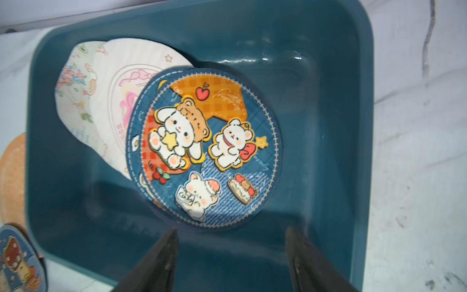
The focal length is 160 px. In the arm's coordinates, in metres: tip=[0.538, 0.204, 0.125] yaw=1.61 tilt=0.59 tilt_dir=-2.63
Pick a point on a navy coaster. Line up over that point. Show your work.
Navy coaster: pixel (204, 149)
Going straight down, the gripper lands at: (255, 197)
Error right in the picture ≈ -0.058 m
Error up in the picture ≈ 0.050 m
Picture right, in the arm's axes = (cos(yaw), sin(yaw)) = (cos(1.61), sin(1.61)) = (-0.039, 0.999)
Picture up, in the arm's axes = (-sin(yaw), cos(yaw)) = (-0.999, -0.039)
Move = error right × picture right + error up × picture up = -0.058 × (-0.039, 0.999) + 0.050 × (-0.999, -0.039) = (-0.048, -0.060) m
New position = tip + move = (0.538, 0.204) + (-0.048, -0.060) = (0.490, 0.144) m
Distance to move = √((-0.048)² + (-0.060)²) = 0.077 m
Already lined up (within 0.02 m)? 0.077 ≥ 0.02, so no
